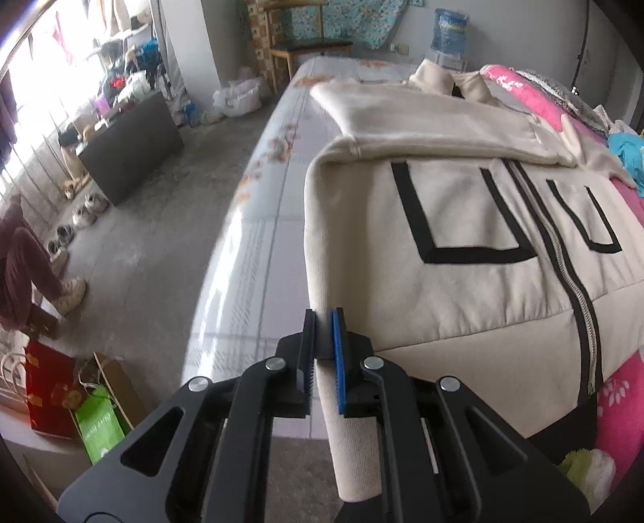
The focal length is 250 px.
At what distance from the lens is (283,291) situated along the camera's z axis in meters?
0.164

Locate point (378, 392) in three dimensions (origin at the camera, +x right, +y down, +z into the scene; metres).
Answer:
(0.017, 0.043, 0.069)

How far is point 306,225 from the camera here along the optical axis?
169mm

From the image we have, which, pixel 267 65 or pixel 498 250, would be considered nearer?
pixel 498 250

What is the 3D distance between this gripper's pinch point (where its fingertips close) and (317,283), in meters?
0.023

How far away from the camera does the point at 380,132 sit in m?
0.250

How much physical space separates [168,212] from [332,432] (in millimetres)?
1088

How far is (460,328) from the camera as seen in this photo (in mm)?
138

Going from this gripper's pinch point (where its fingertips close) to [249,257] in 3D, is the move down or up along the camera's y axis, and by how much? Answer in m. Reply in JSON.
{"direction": "up", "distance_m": 0.034}

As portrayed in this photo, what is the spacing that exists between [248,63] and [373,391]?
81.76 inches

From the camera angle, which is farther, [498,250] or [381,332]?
[498,250]

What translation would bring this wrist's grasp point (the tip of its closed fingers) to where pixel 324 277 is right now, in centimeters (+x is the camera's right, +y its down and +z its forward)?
(0.1, -2.2, 1.5)

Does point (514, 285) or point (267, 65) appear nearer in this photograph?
point (514, 285)

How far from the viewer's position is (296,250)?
0.181 meters

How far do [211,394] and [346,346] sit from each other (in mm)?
52

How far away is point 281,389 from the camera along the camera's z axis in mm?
70

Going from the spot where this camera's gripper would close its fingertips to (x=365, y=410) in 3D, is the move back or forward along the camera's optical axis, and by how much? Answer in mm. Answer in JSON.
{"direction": "back", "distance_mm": 65}

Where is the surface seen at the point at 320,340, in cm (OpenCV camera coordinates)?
(-0.1, 4.1, 11.5)

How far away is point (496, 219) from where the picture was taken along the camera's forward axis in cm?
18.5

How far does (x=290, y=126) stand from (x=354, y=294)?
0.783 feet

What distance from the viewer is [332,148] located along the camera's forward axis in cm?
21.4

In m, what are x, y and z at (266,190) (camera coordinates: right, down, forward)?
(-0.052, -0.061, 0.218)

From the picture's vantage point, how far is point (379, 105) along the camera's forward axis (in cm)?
28.5

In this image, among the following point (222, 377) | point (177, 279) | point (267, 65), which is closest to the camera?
point (222, 377)

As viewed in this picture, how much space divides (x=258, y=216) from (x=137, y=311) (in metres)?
0.808

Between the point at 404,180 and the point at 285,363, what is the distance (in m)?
0.192

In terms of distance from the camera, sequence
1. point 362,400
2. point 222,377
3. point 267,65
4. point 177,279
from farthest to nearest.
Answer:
point 267,65 > point 177,279 > point 222,377 > point 362,400
